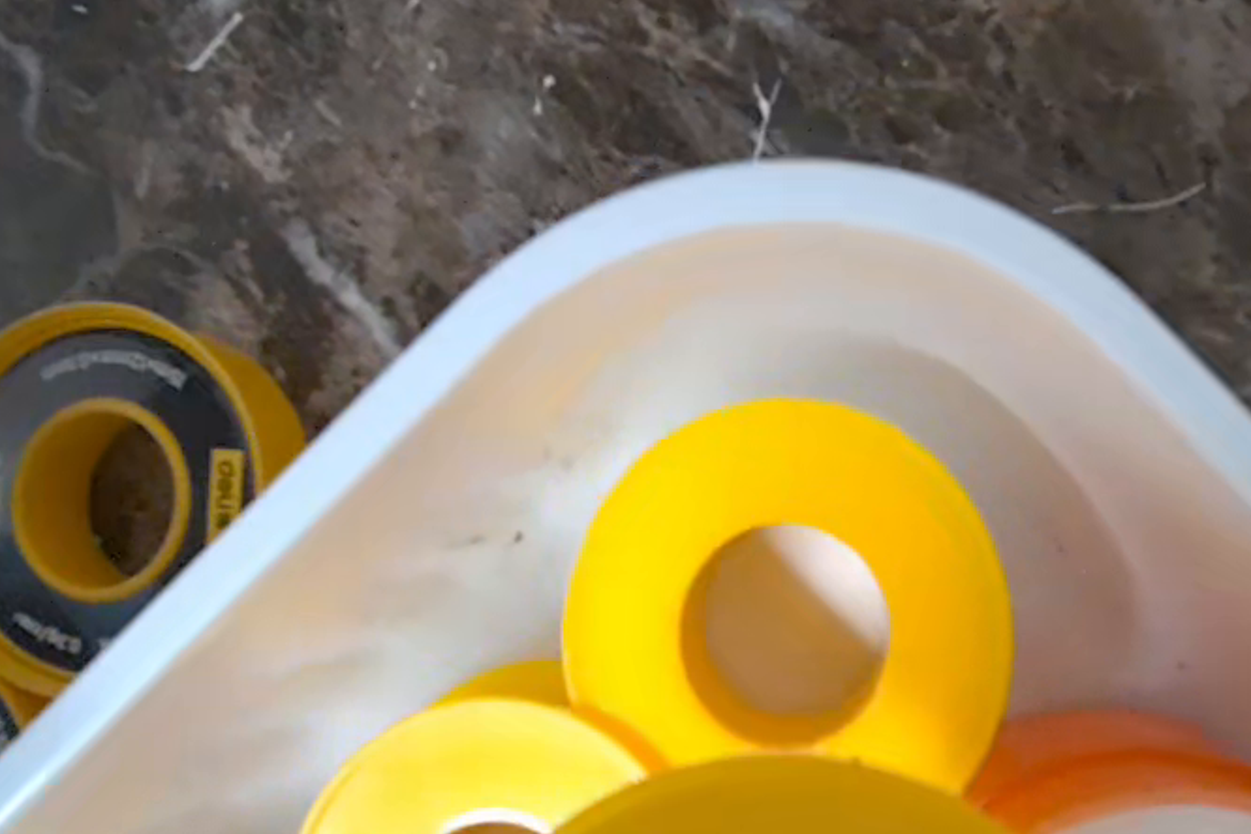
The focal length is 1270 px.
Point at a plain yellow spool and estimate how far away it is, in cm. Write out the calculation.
Location: (763, 466)
Edge pixels: (576, 568), (1010, 607)
Apparent span = √((1010 − 576)² + (607 − 568)²) = 436 px
Real span ≈ 5.3 cm
Distance = focal length × real span / apparent span = 1270 × 5.3 / 436 = 15.4 cm
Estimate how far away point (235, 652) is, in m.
0.145
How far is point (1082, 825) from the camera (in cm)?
14.0
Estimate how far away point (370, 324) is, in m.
0.206
